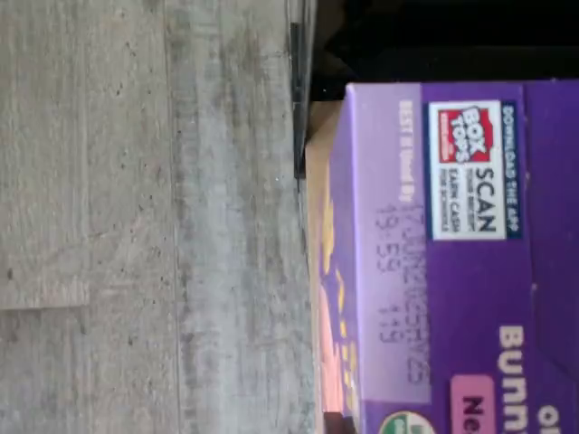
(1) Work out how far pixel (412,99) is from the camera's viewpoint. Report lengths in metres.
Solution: 0.105 m
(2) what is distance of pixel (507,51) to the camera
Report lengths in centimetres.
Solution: 25.1 cm
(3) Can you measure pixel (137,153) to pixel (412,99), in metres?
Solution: 0.305 m
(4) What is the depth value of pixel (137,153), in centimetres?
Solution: 37.8 cm
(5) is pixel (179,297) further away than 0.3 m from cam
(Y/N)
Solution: Y
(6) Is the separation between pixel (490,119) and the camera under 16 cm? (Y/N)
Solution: Y
